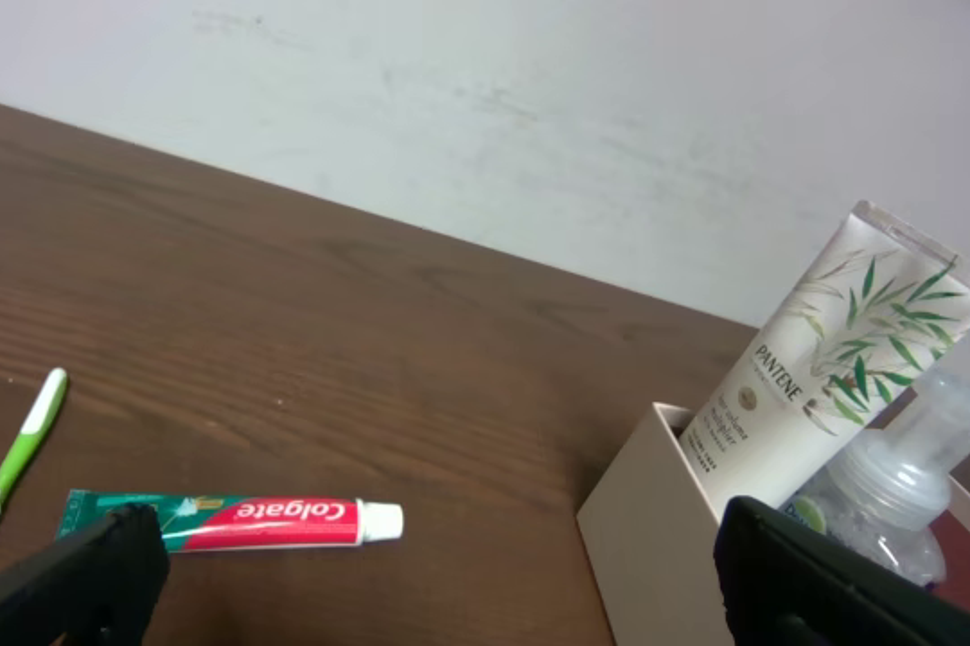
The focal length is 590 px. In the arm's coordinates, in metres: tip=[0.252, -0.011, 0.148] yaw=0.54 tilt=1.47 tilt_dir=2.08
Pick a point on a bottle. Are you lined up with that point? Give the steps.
Bottle: pixel (872, 501)
Going straight down, the gripper lands: below the image
Gap right in the image ≈ 0.208 m
Gap up in the image ≈ 0.099 m
Image right, in the arm's axes = (cos(yaw), sin(yaw)) = (cos(0.54), sin(0.54)) = (0.858, 0.514)
Image up, in the arm's axes = (-sin(yaw), cos(yaw)) = (-0.514, 0.858)
Move = gap right * image right + gap up * image up = 0.208 * (0.858, 0.514) + 0.099 * (-0.514, 0.858) = (0.128, 0.192) m
New position = tip + move = (0.252, -0.011) + (0.128, 0.192) = (0.380, 0.181) m
Distance to move = sqrt(0.128^2 + 0.192^2) = 0.231 m
Lined up (within 0.02 m)? 0.231 >= 0.02, so no
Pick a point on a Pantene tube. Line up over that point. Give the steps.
Pantene tube: pixel (891, 295)
Going straight down, the gripper lands: below the image
Gap right in the image ≈ 0.165 m
Gap up in the image ≈ 0.117 m
Image right, in the arm's axes = (cos(yaw), sin(yaw)) = (cos(0.54), sin(0.54)) = (0.858, 0.514)
Image up, in the arm's axes = (-sin(yaw), cos(yaw)) = (-0.514, 0.858)
Move = gap right * image right + gap up * image up = 0.165 * (0.858, 0.514) + 0.117 * (-0.514, 0.858) = (0.081, 0.185) m
New position = tip + move = (0.252, -0.011) + (0.081, 0.185) = (0.333, 0.174) m
Distance to move = sqrt(0.081^2 + 0.185^2) = 0.202 m
Already lined up (within 0.02 m)? 0.202 >= 0.02, so no
